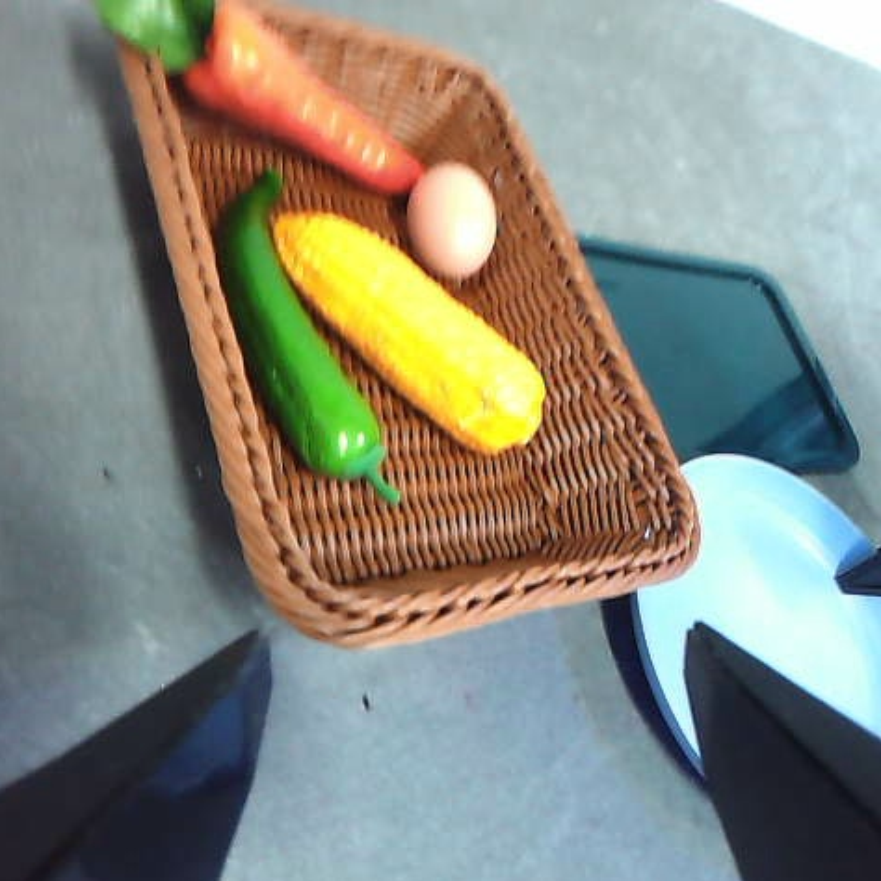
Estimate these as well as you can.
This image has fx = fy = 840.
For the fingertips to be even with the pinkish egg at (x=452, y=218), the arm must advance 30.4cm.
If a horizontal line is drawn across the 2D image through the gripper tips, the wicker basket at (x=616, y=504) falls above it.
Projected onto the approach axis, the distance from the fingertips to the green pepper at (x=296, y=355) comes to 20.7cm.
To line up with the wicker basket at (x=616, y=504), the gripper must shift right.
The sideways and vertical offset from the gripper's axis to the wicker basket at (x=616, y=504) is 5.9cm right and 8.4cm down.
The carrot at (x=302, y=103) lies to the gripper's left.
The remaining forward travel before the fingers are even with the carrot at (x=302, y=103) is 29.6cm.
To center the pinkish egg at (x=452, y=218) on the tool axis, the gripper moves 1.4cm left and 3.3cm up.
